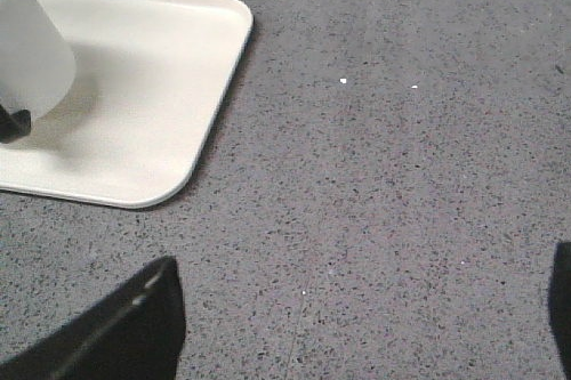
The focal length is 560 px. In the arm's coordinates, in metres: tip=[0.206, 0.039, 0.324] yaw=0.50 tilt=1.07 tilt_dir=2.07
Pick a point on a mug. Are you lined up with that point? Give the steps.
Mug: pixel (29, 38)
Where the gripper would land if lowered straight down: below the image
Offset right in the image ~ -0.208 m
Offset up in the image ~ 0.223 m
Image right, in the arm's axes = (cos(yaw), sin(yaw)) = (cos(0.50), sin(0.50)) = (0.878, 0.479)
Image up, in the arm's axes = (-sin(yaw), cos(yaw)) = (-0.479, 0.878)
Move = offset right * image right + offset up * image up = -0.208 * (0.878, 0.479) + 0.223 * (-0.479, 0.878) = (-0.289, 0.096) m
Goal = tip + move = (0.206, 0.039) + (-0.289, 0.096) = (-0.083, 0.135) m
Distance to move = sqrt((-0.289)**2 + 0.096**2) = 0.305 m
Lined up (within 0.02 m)? 0.305 >= 0.02, so no
